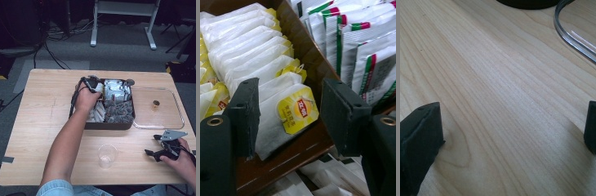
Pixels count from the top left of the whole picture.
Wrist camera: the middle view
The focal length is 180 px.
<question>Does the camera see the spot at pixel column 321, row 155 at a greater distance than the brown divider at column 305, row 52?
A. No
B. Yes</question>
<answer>A. No</answer>
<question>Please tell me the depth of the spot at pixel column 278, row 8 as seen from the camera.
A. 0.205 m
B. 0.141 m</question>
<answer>B. 0.141 m</answer>
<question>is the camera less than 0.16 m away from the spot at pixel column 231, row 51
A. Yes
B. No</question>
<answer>A. Yes</answer>
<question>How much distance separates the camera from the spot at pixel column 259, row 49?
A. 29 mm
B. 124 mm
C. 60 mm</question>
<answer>B. 124 mm</answer>
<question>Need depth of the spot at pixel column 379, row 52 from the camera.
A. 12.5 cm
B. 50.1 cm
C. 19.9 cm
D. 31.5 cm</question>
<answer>A. 12.5 cm</answer>
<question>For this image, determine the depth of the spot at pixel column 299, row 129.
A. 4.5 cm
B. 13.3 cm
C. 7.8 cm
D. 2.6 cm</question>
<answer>B. 13.3 cm</answer>
